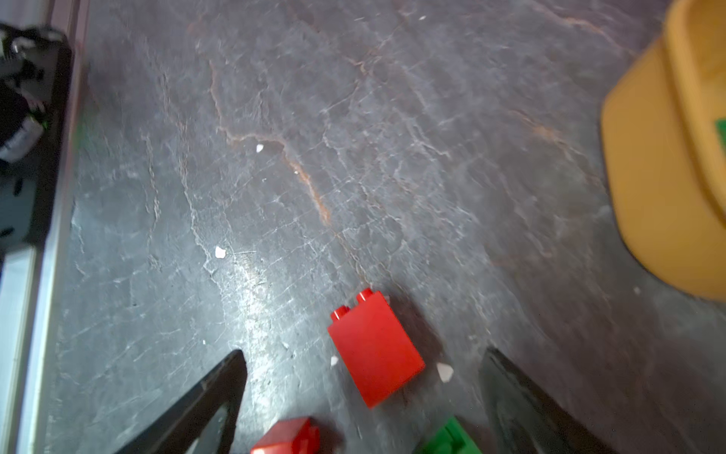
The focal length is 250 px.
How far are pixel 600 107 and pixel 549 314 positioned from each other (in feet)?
0.495

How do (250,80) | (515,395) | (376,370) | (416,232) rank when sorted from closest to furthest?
(515,395) < (376,370) < (416,232) < (250,80)

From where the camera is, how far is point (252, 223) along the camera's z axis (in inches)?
7.13

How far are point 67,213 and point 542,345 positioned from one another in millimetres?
340

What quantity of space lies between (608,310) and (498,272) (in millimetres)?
61

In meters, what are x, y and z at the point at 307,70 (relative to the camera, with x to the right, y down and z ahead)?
(-0.044, -0.122, 0.222)

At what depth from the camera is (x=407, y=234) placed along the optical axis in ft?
0.556

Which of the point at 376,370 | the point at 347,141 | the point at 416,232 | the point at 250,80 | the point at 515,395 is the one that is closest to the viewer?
the point at 515,395

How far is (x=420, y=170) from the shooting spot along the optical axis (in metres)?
0.184

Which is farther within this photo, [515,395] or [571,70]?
[571,70]

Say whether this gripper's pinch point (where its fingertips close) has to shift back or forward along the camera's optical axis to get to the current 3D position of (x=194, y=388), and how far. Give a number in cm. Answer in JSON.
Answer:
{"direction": "back", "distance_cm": 1.9}

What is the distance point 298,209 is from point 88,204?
0.167m

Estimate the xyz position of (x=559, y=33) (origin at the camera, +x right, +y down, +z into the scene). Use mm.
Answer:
(168, -146, 213)

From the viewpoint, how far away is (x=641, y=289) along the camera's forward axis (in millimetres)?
148

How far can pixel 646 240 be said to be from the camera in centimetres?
13.6

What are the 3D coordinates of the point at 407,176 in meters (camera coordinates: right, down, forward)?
(0.035, -0.029, 0.183)

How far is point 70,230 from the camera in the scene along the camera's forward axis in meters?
0.191

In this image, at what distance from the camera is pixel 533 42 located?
0.694 ft

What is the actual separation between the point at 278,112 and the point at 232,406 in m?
0.190

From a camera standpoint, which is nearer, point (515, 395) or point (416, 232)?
point (515, 395)

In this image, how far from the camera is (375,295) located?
0.421 feet

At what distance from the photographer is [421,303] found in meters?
0.155

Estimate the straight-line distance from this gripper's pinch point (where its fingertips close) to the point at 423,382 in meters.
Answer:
0.070

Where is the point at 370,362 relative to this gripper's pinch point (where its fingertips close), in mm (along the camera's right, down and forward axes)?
(7, 12, 25)

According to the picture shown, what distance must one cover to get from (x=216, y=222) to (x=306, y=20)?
0.195 metres

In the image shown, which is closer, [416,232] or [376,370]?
[376,370]

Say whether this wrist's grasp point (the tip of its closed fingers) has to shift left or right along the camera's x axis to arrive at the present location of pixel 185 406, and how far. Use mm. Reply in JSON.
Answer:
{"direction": "left", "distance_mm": 46}
